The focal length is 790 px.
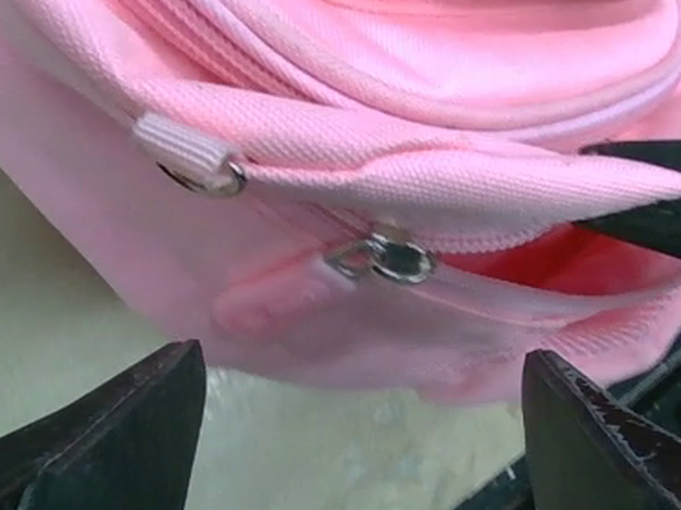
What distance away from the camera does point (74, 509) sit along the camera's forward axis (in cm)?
9.2

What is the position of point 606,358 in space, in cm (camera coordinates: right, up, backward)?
(5.7, -2.2, -16.6)

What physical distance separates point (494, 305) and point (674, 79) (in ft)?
0.214

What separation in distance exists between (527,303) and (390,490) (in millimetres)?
182

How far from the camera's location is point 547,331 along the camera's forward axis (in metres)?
0.158

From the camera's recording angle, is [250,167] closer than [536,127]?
Yes

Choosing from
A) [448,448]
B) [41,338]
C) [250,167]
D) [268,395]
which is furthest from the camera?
[448,448]

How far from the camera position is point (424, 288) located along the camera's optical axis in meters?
0.142

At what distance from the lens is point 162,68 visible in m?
0.121

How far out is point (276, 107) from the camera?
11.9cm

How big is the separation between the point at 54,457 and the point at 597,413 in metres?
0.069

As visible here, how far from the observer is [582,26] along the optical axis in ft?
0.498

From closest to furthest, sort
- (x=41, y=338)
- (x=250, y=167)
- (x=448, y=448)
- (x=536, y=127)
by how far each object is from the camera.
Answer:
(x=250, y=167), (x=536, y=127), (x=41, y=338), (x=448, y=448)

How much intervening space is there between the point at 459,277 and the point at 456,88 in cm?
3.4

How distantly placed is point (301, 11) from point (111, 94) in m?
0.031

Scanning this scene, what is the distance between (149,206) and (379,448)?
7.19 inches

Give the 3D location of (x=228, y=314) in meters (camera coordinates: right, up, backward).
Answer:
(-0.021, -0.011, -0.156)

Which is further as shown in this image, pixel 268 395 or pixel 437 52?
pixel 268 395

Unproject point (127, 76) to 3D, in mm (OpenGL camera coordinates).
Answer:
(-31, 26, -117)

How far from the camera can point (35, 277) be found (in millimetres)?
232

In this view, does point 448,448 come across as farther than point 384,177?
Yes

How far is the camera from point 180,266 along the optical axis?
16.0 cm

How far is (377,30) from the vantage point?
12.9cm
